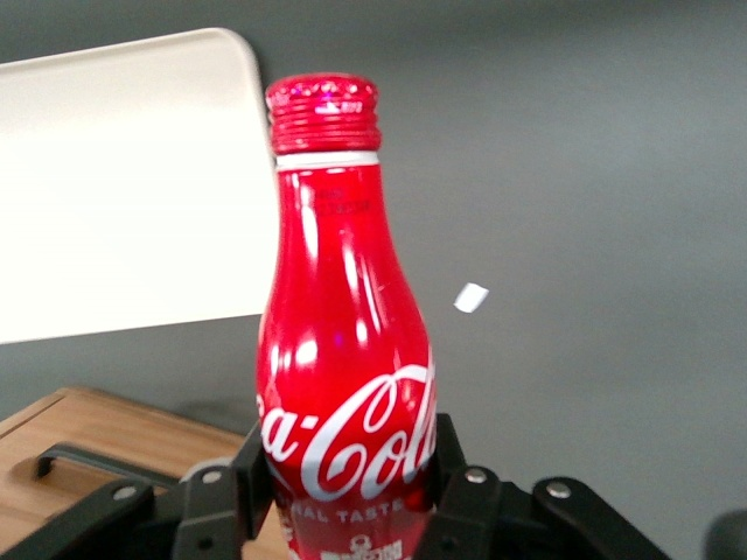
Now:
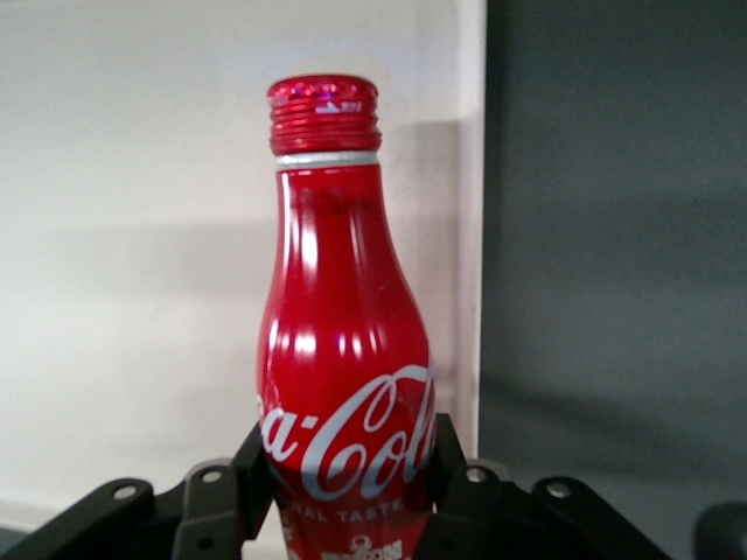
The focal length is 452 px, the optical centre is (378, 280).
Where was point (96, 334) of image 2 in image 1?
[89, 230]
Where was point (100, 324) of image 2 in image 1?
[91, 224]
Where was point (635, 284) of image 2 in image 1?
hidden
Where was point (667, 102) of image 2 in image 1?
hidden
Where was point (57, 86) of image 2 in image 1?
[54, 109]
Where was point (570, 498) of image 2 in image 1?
on the gripper
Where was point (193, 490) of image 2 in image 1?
on the gripper
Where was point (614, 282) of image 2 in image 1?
hidden
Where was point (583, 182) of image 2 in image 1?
hidden
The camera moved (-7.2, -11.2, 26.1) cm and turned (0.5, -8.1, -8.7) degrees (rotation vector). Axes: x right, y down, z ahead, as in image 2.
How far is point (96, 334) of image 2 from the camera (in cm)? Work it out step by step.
Same point in image 1: (89, 230)
Lens distortion: small
Corrected for the turn = (89, 230) rotated by (-0.5, 8.1, 8.7) degrees = (182, 202)
Shift in y = 202 - 334 = -132 px
Pixels from centre = 202 - 280 = -78 px
Depth = (focal length * move down - pixels from centre * move ahead) / shift = (452 * (-11.2) - (-78) * 26.1) / (-132) = (-5062.4 - (-2035.8)) / (-132) = -3026.6 / (-132) = 22.9 cm
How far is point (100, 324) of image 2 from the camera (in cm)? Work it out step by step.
Same point in image 1: (91, 224)
Lens distortion: small
Corrected for the turn = (91, 224) rotated by (-0.5, 8.1, 8.7) degrees = (184, 197)
Shift in y = 197 - 324 = -127 px
Pixels from centre = 197 - 280 = -83 px
Depth = (focal length * move down - pixels from centre * move ahead) / shift = (452 * (-11.2) - (-83) * 26.1) / (-127) = (-5062.4 - (-2166.3)) / (-127) = -2896.1 / (-127) = 22.8 cm
